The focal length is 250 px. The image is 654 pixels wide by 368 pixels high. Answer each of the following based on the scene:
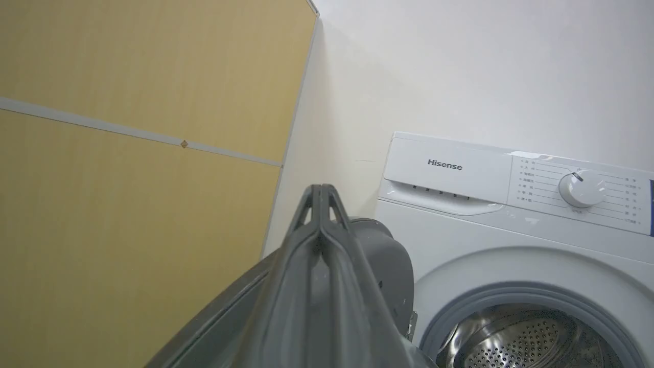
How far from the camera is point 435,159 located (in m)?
0.44

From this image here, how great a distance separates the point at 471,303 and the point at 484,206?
0.17 m

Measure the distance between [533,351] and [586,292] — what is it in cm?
36.0

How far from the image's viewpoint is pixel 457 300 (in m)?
0.43

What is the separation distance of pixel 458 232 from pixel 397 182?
131 millimetres

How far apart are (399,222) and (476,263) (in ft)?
0.46

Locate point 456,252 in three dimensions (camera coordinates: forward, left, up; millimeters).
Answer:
(412, -216, -125)

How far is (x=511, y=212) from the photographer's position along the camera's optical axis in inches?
15.37

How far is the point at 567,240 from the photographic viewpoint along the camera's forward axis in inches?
14.31

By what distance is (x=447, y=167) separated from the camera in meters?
0.43

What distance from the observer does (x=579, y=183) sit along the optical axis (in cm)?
35.9

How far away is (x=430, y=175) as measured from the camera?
43.4cm

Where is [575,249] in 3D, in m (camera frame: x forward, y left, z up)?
(0.358, -0.374, -0.109)

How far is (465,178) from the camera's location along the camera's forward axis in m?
0.42

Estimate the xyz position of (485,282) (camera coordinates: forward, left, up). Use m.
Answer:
(0.410, -0.265, -0.177)

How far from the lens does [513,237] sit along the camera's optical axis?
0.39 m

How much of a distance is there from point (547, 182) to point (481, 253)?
0.15 m

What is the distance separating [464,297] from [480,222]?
136mm
